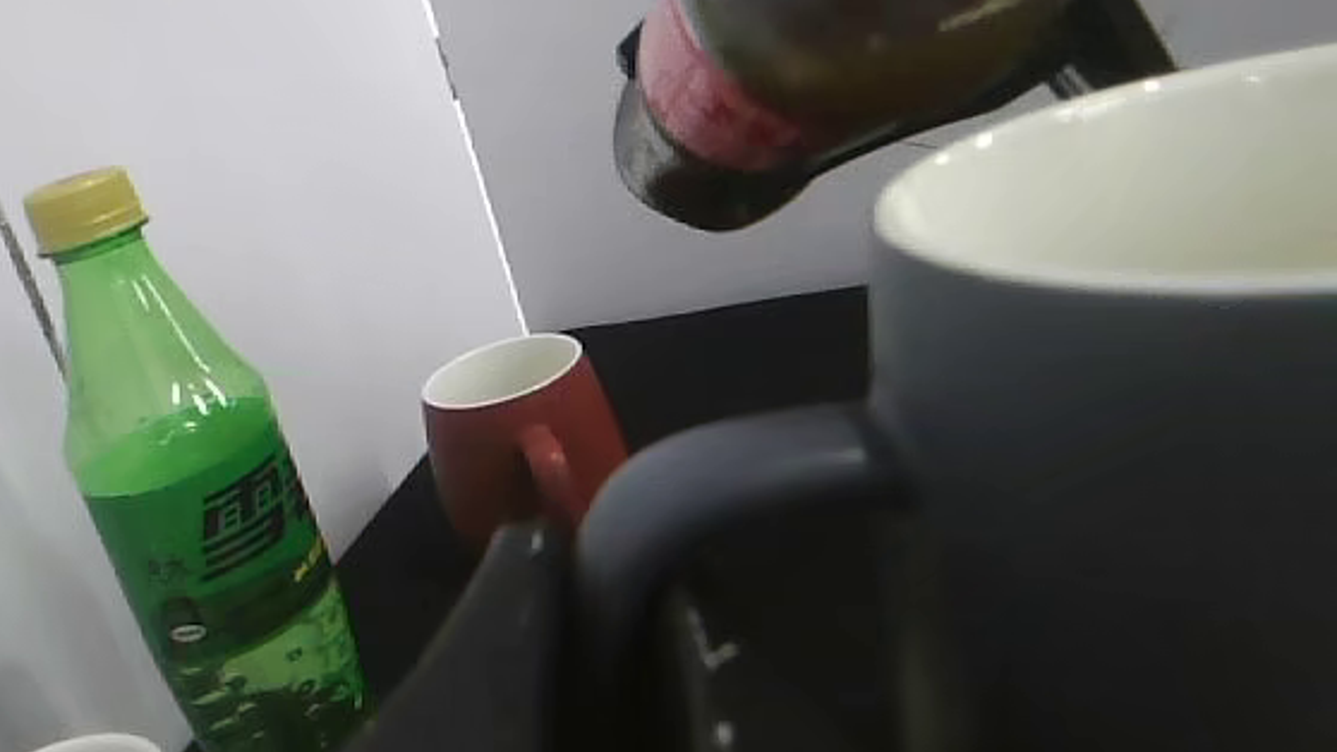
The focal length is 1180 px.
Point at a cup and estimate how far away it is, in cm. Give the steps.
Pixel: (525, 439)
Opposite edges: (431, 465), (611, 413)
Apparent size = √((611 - 431)² + (465 - 413)²) = 187 px
True size ≈ 8.0 cm
Distance = focal length × true size / apparent size = 1180 × 8.0 / 187 = 50.5 cm
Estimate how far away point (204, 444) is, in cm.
32.6
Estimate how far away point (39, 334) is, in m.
0.427
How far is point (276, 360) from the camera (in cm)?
54.3
